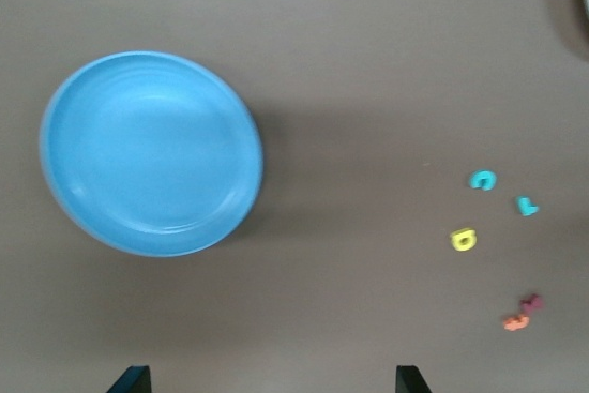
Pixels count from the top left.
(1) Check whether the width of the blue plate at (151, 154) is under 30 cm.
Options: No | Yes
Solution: Yes
